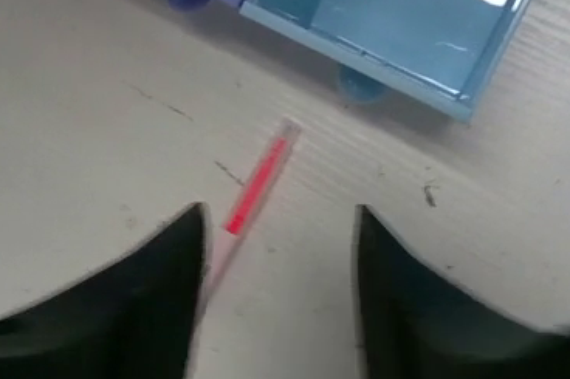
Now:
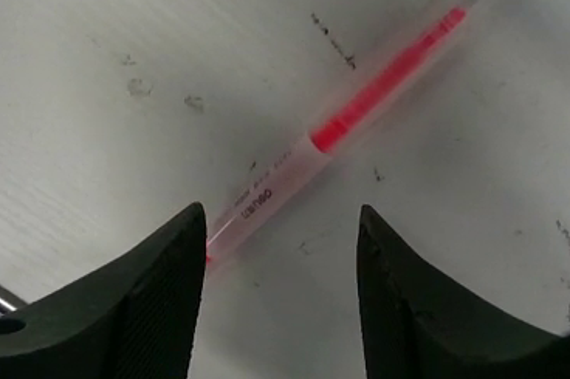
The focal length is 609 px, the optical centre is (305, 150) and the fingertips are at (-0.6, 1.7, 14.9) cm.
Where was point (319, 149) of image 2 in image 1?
[231, 233]
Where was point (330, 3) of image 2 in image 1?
[223, 153]
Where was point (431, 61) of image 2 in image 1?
[278, 171]
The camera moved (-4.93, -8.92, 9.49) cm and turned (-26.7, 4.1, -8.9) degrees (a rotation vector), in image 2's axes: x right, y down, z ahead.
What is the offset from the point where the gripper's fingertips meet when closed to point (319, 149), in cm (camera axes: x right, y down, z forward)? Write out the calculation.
In image 1: (231, 233)
Lens distortion: small
Corrected for the turn = (231, 233) rotated by (26.7, -4.1, 8.9) degrees = (191, -76)
Disparity in y = -76 - 149 = -225 px
Pixels from centre = -76 - 150 = -226 px
Depth = (focal length · move down - pixels from centre · move ahead) / disparity = (609 · (-8.92) - (-226) · 9.49) / (-225) = (-5432.28 - (-2144.74)) / (-225) = -3287.54 / (-225) = 14.6 cm
Right of the camera = (x - centre x) · depth / focal length = (319 - 305) · 14.6 / 609 = 0.3 cm
Down from the camera = (y - centre y) · depth / focal length = (149 - 150) · 14.6 / 609 = 0.0 cm
From the fingertips = (right, down, depth) - fingertips = (0.3, 0.0, 14.6) - (-0.6, 1.7, 14.9) = (0.9, -1.7, -0.3) cm
Is that point where the fingertips would close? maybe
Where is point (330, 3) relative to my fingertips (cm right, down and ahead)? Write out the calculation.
In image 1: (223, 153)
Lens distortion: small
Corrected for the turn = (223, 153) rotated by (26.7, -4.1, 8.9) degrees = (190, -173)
Disparity in y = -173 - 3 = -176 px
Pixels from centre = -173 - 150 = -323 px
Depth = (focal length · move down - pixels from centre · move ahead) / disparity = (609 · (-8.92) - (-323) · 9.49) / (-176) = (-5432.28 - (-3065.27)) / (-176) = -2367.01 / (-176) = 13.4 cm
Right of the camera = (x - centre x) · depth / focal length = (330 - 305) · 13.4 / 609 = 0.6 cm
Down from the camera = (y - centre y) · depth / focal length = (3 - 150) · 13.4 / 609 = -3.2 cm
From the fingertips = (right, down, depth) - fingertips = (0.6, -3.2, 13.4) - (-0.6, 1.7, 14.9) = (1.2, -4.9, -1.5) cm
Is that point where the fingertips would close? no
